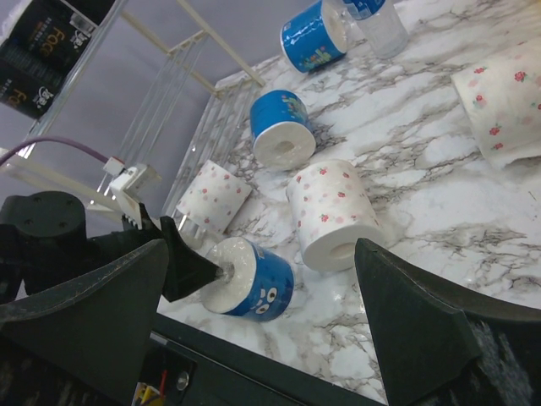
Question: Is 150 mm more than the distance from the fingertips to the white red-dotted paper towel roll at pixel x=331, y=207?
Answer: no

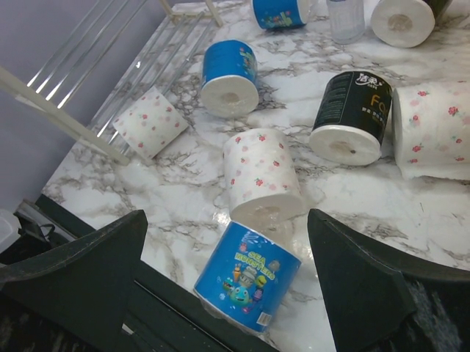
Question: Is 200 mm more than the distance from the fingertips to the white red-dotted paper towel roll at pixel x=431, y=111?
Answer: no

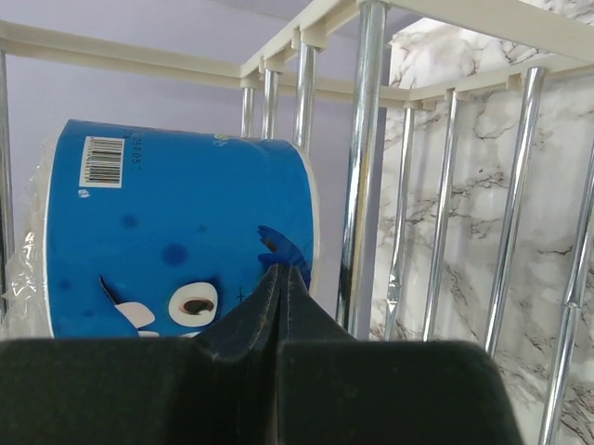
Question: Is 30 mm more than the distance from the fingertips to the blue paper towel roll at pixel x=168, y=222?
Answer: no

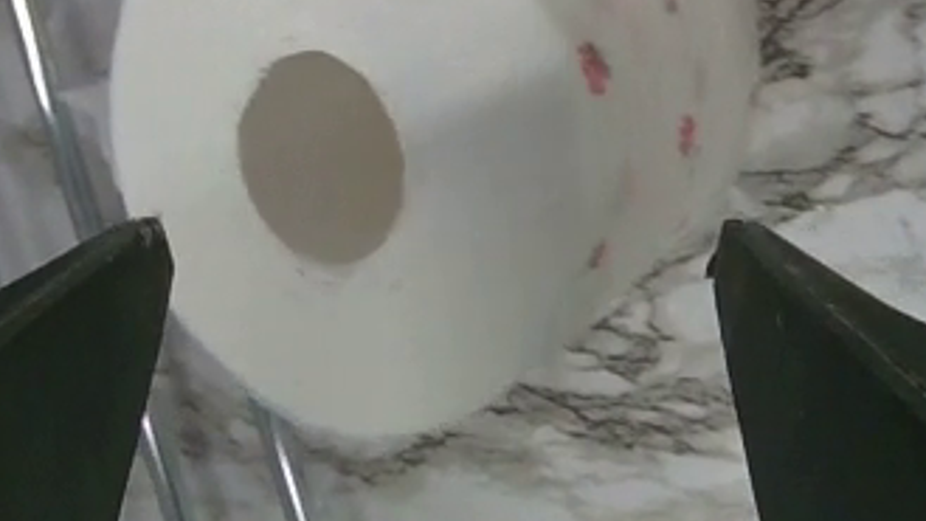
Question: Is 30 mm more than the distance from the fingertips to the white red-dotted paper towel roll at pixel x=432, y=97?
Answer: no

